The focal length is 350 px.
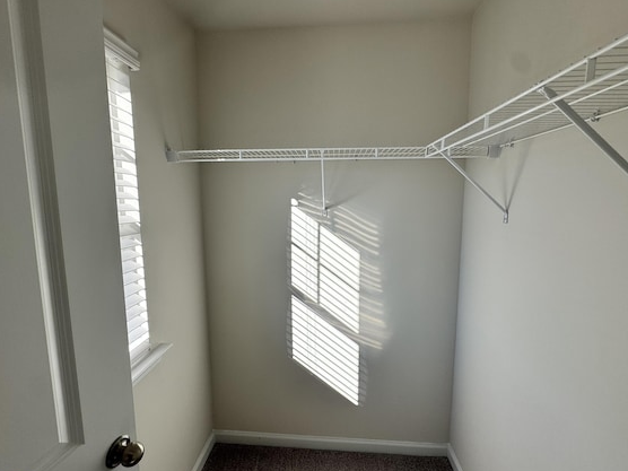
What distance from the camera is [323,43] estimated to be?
1859 millimetres

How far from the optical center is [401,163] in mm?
1908

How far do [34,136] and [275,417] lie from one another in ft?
6.96

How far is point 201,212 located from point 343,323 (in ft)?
3.49

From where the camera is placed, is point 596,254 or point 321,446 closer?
point 596,254

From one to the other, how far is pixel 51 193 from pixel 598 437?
1.40 meters

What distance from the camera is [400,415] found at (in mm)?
2128

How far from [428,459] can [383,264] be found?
1227 millimetres

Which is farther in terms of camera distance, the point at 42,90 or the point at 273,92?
the point at 273,92

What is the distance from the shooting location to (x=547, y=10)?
1.15 metres

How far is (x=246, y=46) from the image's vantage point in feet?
6.21

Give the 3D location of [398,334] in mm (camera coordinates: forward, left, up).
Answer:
(2050, -495, -584)

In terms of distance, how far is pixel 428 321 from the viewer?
6.67 ft

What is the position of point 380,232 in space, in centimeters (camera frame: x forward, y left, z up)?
(197, -37, 2)

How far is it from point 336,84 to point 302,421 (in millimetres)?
2027

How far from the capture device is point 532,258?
4.12ft

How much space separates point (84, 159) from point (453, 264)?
6.05 ft

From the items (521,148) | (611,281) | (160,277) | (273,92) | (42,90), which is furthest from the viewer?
(273,92)

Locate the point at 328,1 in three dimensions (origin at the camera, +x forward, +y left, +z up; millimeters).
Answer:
(1631, -67, 1110)

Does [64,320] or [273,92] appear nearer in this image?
[64,320]

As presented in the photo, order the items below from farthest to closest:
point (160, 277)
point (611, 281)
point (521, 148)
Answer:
1. point (160, 277)
2. point (521, 148)
3. point (611, 281)

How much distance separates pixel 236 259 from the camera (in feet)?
6.82

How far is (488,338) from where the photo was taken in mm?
1622
